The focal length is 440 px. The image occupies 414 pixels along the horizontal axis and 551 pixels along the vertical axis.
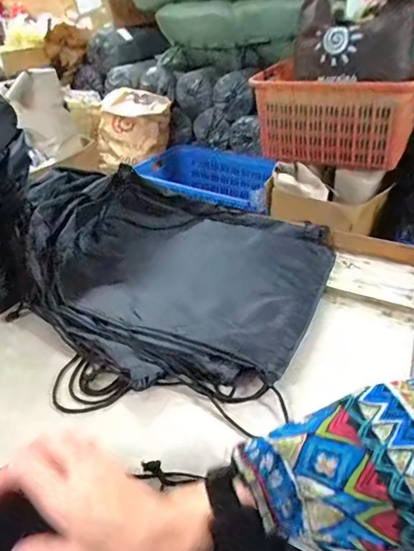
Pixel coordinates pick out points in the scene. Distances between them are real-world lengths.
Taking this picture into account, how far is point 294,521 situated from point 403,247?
490 millimetres

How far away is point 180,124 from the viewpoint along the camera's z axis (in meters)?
2.08

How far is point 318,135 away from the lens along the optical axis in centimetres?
150.9

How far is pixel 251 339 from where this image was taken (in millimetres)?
535

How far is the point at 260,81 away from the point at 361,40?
1.123 feet

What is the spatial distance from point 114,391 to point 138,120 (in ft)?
5.36

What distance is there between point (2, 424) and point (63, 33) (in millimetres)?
2087

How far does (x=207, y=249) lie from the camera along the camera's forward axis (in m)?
0.69

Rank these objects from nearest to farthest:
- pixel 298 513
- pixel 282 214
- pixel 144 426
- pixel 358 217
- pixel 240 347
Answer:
pixel 298 513, pixel 144 426, pixel 240 347, pixel 358 217, pixel 282 214

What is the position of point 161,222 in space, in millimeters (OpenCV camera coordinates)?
(-79, -93, 761)

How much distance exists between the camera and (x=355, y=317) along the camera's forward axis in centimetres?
61.5

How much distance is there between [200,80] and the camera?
192.1 centimetres

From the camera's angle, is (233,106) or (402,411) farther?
(233,106)

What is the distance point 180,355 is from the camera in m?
0.52

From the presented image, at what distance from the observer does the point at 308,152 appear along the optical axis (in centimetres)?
158.0

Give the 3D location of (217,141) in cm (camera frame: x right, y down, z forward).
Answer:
(5.2, -65.0, 210.4)

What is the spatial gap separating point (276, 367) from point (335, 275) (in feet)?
0.72

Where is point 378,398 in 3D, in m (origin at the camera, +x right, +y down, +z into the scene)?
(0.126, 0.091, 0.321)

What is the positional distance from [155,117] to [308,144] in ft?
2.44

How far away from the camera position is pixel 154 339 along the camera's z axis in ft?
1.76

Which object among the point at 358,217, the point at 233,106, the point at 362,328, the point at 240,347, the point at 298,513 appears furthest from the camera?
the point at 233,106

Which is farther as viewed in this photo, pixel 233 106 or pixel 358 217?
pixel 233 106

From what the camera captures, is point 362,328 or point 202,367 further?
point 362,328
